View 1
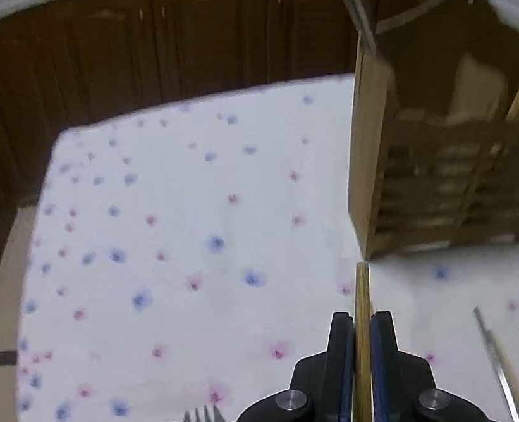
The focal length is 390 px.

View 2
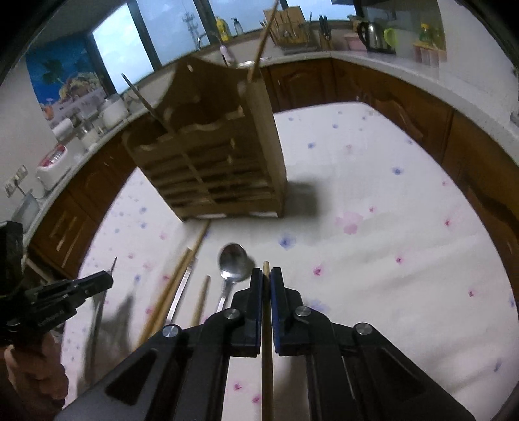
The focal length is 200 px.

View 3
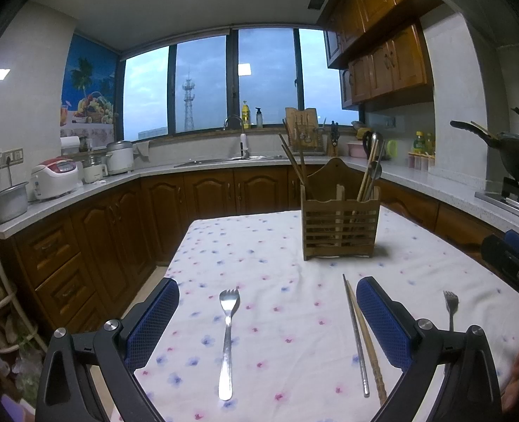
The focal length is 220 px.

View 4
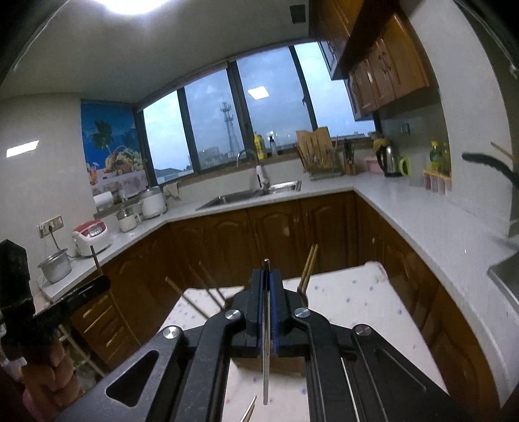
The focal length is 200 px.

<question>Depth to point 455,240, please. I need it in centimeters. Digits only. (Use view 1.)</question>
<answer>30.3</answer>
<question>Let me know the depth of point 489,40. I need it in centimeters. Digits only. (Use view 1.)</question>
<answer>25.1</answer>
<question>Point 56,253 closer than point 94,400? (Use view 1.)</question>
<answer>no</answer>
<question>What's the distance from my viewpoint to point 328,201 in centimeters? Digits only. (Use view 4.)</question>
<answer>110.1</answer>
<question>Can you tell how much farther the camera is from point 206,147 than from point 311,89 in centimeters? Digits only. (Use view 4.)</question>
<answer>34.6</answer>
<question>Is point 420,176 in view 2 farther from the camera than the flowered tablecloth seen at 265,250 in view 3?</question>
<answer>no</answer>
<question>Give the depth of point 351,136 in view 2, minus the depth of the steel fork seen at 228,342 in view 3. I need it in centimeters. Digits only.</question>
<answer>5.3</answer>
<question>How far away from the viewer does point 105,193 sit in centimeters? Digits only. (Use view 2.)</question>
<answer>88.4</answer>
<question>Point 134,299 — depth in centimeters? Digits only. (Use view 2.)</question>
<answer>17.9</answer>
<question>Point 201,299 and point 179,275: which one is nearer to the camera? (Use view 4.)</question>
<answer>point 201,299</answer>
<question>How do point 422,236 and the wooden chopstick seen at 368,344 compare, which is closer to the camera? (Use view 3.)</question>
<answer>wooden chopstick seen at 368,344</answer>
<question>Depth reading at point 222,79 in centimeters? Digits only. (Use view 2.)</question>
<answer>14.9</answer>
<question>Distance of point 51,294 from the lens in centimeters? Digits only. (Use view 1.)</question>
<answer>30.1</answer>
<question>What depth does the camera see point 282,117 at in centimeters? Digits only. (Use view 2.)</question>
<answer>36.5</answer>
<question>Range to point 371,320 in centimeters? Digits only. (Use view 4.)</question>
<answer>32.3</answer>
